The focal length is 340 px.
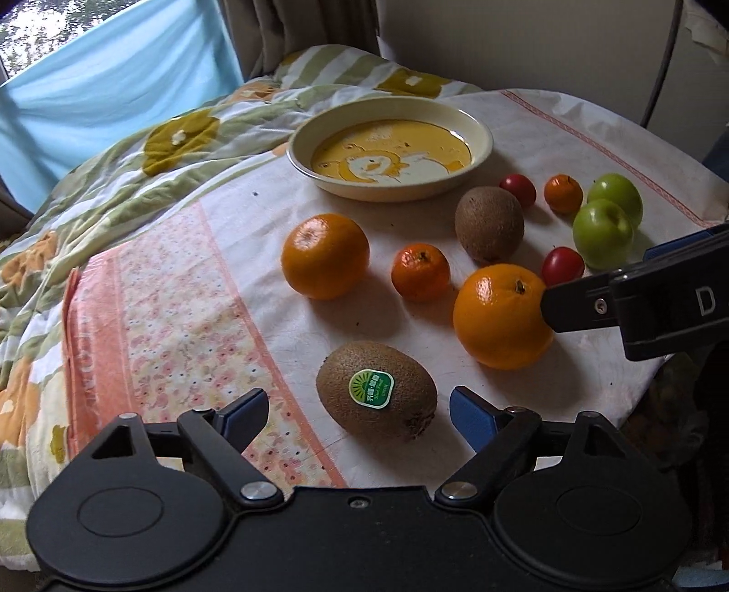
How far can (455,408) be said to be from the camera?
0.136 metres

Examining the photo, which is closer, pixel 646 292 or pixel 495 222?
pixel 646 292

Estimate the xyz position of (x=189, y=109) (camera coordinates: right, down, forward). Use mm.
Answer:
(-726, -889, 1129)

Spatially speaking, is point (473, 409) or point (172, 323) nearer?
point (473, 409)

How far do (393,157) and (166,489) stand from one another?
333 mm

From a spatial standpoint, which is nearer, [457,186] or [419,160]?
[457,186]

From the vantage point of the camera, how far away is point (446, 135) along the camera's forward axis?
327 millimetres

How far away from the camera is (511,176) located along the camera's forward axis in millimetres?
254

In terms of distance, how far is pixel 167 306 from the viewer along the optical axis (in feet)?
0.823

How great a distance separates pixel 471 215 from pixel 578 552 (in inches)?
8.50

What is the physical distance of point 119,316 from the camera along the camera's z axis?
25.3cm

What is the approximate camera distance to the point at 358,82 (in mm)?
904

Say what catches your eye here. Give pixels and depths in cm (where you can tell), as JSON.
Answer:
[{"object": "light blue curtain", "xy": [114, 68]}, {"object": "flowered quilt", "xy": [114, 173], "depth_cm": 76.4}, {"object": "empty cream plate", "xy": [474, 123], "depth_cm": 30.0}, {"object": "stickered kiwi", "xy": [376, 387], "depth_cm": 15.6}, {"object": "large orange", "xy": [501, 317], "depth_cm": 16.2}]

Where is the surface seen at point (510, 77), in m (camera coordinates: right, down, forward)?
(0.481, -0.761, 0.802)

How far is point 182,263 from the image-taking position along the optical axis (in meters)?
0.277

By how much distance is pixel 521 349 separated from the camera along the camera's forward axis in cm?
16.2

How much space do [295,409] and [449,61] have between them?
51.09 inches

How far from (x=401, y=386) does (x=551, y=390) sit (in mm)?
99
